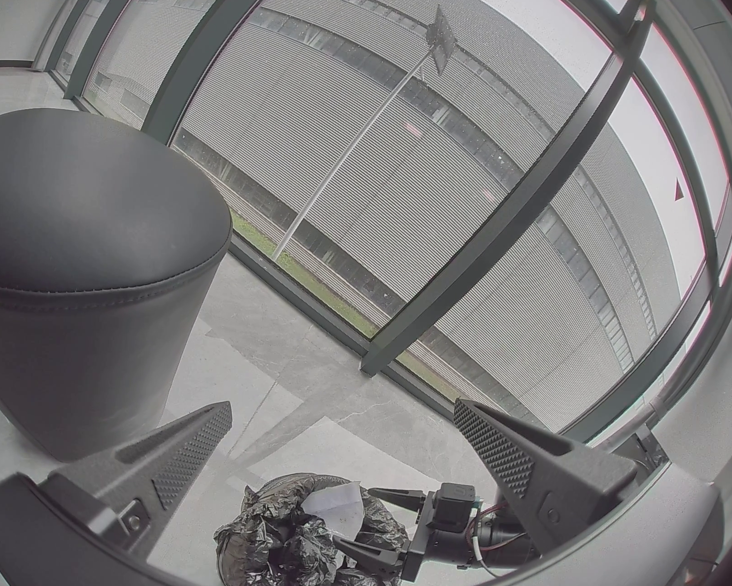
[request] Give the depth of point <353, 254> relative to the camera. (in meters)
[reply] 0.949
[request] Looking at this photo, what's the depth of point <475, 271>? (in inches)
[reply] 30.3
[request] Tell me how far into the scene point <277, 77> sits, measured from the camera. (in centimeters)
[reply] 69.0
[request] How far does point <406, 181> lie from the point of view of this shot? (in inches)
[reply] 32.2
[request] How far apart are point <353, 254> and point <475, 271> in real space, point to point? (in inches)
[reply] 18.5
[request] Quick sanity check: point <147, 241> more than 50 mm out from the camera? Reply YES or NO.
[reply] YES
